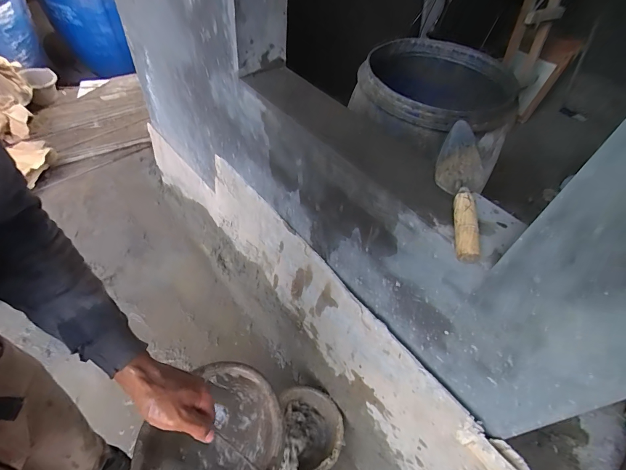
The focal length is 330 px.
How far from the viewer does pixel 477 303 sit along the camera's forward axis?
56.4 centimetres

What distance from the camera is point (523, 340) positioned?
526 mm

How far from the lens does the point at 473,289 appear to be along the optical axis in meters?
0.556

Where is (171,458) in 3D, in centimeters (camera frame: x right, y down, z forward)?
(-24.3, 38.4, 57.4)

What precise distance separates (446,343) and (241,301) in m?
0.998

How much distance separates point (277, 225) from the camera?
100.9cm

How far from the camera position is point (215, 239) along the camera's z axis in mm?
1521

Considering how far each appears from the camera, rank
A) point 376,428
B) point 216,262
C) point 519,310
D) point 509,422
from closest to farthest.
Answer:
1. point 519,310
2. point 509,422
3. point 376,428
4. point 216,262

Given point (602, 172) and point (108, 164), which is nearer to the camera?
point (602, 172)

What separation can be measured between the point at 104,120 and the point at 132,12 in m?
1.442

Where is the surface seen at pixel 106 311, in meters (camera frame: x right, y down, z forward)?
(-0.255, 0.095, 0.411)

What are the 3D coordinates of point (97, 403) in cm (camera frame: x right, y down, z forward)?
(-75.8, 59.2, 117.5)

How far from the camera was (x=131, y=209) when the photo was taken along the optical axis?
6.007ft

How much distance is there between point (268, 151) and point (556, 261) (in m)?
0.673

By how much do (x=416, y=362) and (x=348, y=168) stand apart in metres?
0.456

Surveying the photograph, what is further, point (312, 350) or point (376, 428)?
point (312, 350)

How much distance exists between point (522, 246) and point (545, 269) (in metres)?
0.041

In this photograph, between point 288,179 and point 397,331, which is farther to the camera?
point 288,179

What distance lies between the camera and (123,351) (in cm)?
40.2

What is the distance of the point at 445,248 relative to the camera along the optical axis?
0.561m

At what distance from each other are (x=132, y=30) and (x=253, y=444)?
57.62 inches

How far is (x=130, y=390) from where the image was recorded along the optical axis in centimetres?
40.1

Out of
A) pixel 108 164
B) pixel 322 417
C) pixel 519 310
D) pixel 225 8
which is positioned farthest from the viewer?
pixel 108 164
